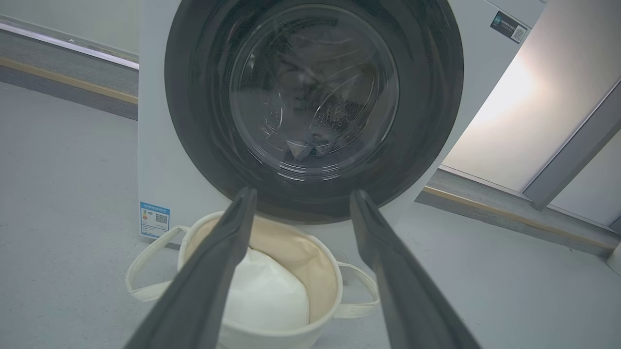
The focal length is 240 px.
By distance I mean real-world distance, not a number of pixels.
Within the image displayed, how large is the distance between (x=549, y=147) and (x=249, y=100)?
6.930 feet

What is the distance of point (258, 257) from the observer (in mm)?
577

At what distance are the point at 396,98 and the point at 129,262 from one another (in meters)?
0.706

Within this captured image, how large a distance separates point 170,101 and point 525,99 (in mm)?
1892

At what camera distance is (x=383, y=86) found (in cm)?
43.1

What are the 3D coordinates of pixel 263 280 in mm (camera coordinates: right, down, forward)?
(-101, 257, 548)

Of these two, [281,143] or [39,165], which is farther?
[39,165]

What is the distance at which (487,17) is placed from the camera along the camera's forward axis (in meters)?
0.367

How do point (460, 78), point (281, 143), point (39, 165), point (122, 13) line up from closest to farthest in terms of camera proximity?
point (460, 78), point (281, 143), point (39, 165), point (122, 13)

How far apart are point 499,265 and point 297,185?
1149mm

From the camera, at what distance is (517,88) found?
4.547 feet

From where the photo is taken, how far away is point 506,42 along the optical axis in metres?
0.385

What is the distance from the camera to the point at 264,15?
369 mm

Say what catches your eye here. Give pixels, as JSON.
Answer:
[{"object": "glass bowl", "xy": [315, 92]}]

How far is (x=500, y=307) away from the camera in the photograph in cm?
85.3

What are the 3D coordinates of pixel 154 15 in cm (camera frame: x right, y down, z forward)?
(-23.6, -23.7, 36.0)

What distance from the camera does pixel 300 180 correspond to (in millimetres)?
516

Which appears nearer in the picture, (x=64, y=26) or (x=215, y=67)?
(x=215, y=67)
